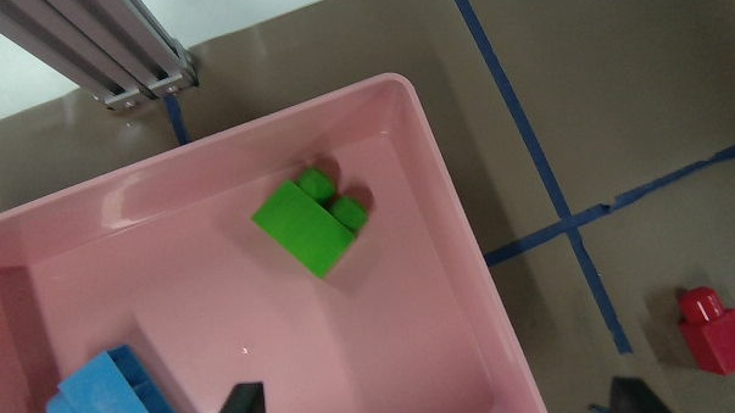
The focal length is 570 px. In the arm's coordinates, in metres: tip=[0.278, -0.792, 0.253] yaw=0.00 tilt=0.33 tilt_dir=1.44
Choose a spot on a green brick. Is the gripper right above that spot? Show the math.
Green brick: pixel (290, 216)
Going straight down, the gripper lands at: (396, 345)
Offset right in the image ~ -0.071 m
Offset up in the image ~ 0.089 m
Image right, in the arm's axes = (cos(yaw), sin(yaw)) = (cos(0.00), sin(0.00)) = (1.000, 0.000)
Image up, in the arm's axes = (-sin(yaw), cos(yaw)) = (0.000, 1.000)
Move = offset right * image right + offset up * image up = -0.071 * (1.000, 0.000) + 0.089 * (0.000, 1.000) = (-0.071, 0.089) m
Goal = tip + move = (0.278, -0.792) + (-0.071, 0.089) = (0.207, -0.703) m
Length of the move = sqrt((-0.071)**2 + 0.089**2) = 0.114 m
Lined up (within 0.02 m)? 0.114 >= 0.02, so no
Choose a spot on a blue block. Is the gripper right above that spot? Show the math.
Blue block: pixel (110, 396)
Going straight down, the gripper lands at: (396, 345)
Offset right in the image ~ -0.186 m
Offset up in the image ~ -0.025 m
Image right, in the arm's axes = (cos(yaw), sin(yaw)) = (cos(0.00), sin(0.00)) = (1.000, 0.000)
Image up, in the arm's axes = (-sin(yaw), cos(yaw)) = (0.000, 1.000)
Move = offset right * image right + offset up * image up = -0.186 * (1.000, 0.000) + (-0.025) * (0.000, 1.000) = (-0.186, -0.025) m
Goal = tip + move = (0.278, -0.792) + (-0.186, -0.025) = (0.092, -0.817) m
Length of the move = sqrt((-0.186)**2 + (-0.025)**2) = 0.188 m
Lined up (within 0.02 m)? 0.188 >= 0.02, so no
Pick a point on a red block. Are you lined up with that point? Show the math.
Red block: pixel (719, 340)
Going straight down, the gripper lands at: (396, 345)
Offset right in the image ~ 0.224 m
Offset up in the image ~ -0.001 m
Image right, in the arm's axes = (cos(yaw), sin(yaw)) = (cos(0.00), sin(0.00)) = (1.000, 0.000)
Image up, in the arm's axes = (-sin(yaw), cos(yaw)) = (0.000, 1.000)
Move = offset right * image right + offset up * image up = 0.224 * (1.000, 0.000) + (-0.001) * (0.000, 1.000) = (0.224, -0.001) m
Goal = tip + move = (0.278, -0.792) + (0.224, -0.001) = (0.502, -0.793) m
Length of the move = sqrt(0.224**2 + (-0.001)**2) = 0.224 m
Lined up (within 0.02 m)? 0.224 >= 0.02, so no
